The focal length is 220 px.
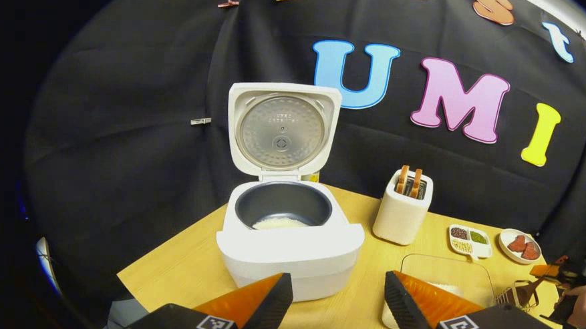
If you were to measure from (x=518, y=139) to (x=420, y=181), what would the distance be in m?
0.483

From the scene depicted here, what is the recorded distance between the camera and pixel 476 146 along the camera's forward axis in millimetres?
546

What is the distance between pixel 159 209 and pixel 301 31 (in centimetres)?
103.1

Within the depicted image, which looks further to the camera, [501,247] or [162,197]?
[162,197]

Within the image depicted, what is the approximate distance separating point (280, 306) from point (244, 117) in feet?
1.342

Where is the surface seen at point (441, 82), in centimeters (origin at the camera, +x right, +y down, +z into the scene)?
(48.2, -33.9, 55.2)

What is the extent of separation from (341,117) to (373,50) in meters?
0.319

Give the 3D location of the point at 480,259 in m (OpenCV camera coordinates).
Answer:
(0.515, 0.307, 0.371)

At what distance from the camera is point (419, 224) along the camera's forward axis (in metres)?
0.449

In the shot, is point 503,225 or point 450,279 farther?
point 503,225

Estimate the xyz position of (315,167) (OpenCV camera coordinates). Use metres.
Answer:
(0.054, 0.009, 0.531)

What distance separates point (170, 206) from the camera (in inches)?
33.86

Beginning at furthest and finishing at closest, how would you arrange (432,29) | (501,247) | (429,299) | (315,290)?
(432,29), (501,247), (315,290), (429,299)

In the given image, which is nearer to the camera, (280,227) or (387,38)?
(280,227)

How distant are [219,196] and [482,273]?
3.805 feet

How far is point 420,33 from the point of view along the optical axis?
20.74 inches

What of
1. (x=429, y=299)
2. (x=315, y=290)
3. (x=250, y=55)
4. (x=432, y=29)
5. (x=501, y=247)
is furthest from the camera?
(x=250, y=55)

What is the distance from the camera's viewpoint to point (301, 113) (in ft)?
1.489

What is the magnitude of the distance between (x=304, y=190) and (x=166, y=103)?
0.724 metres

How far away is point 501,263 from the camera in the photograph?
1.097ft

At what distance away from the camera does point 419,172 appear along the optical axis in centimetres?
47.8

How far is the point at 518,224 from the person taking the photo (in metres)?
0.489

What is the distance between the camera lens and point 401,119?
0.657 metres
